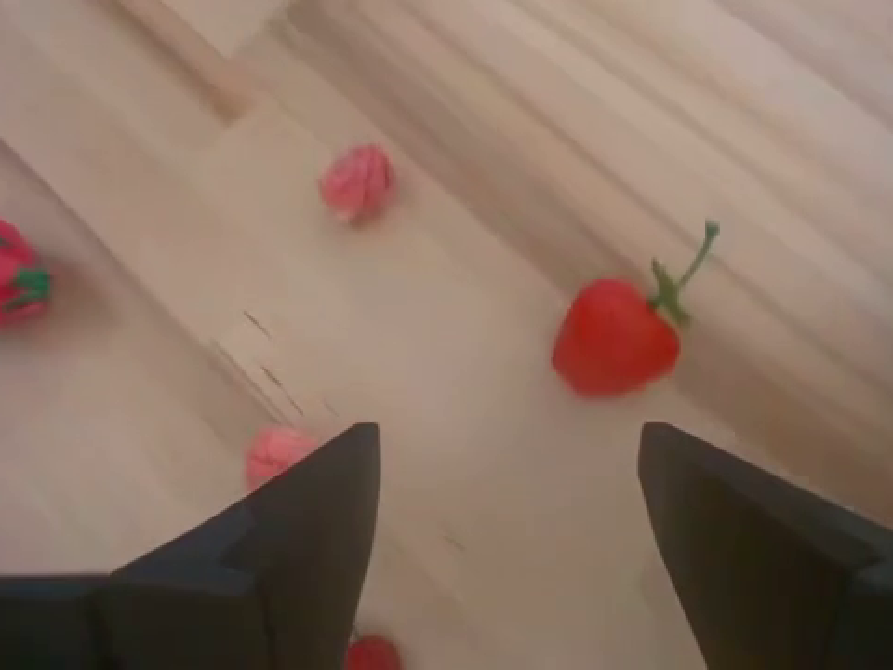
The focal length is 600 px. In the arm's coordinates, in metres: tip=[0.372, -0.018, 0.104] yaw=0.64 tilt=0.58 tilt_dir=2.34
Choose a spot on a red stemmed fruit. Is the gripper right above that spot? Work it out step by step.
Red stemmed fruit: pixel (618, 335)
Going straight down, the gripper lands at: (519, 454)
Error right in the picture ≈ 0.034 m
Error up in the picture ≈ 0.039 m
Picture right, in the arm's axes = (cos(yaw), sin(yaw)) = (cos(0.64), sin(0.64)) = (0.802, 0.597)
Picture up, in the arm's axes = (-sin(yaw), cos(yaw)) = (-0.597, 0.802)
Move = error right × picture right + error up × picture up = 0.034 × (0.802, 0.597) + 0.039 × (-0.597, 0.802) = (0.004, 0.052) m
New position = tip + move = (0.372, -0.018) + (0.004, 0.052) = (0.376, 0.034) m
Length of the move = √(0.004² + 0.052²) = 0.052 m
Lined up (within 0.02 m)? 0.052 ≥ 0.02, so no
